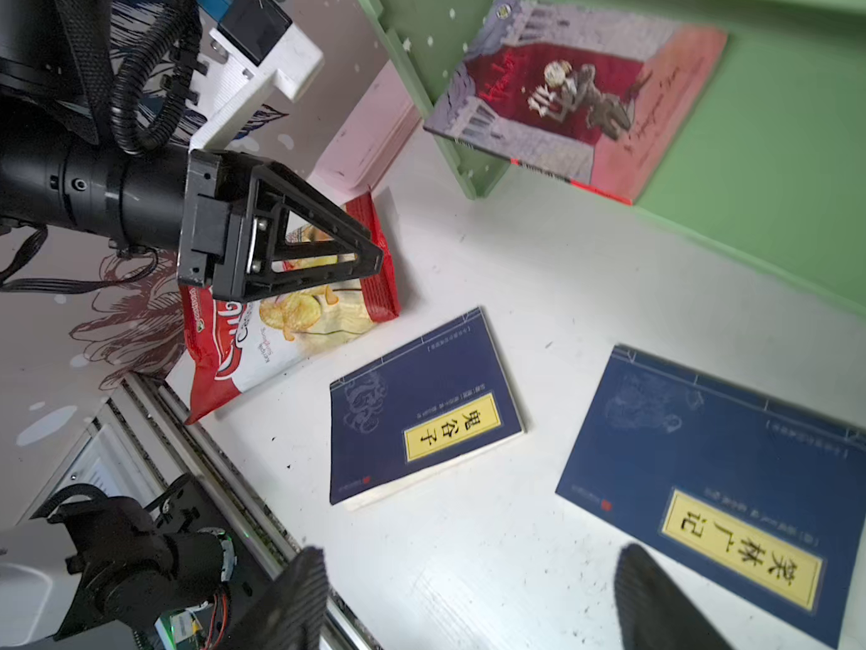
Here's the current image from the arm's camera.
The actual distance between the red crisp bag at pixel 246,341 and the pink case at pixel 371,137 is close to 285 millimeters.
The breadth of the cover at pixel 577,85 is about 133 millimeters.
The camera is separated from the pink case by 553 millimeters.
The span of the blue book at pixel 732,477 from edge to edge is 130 millimeters.
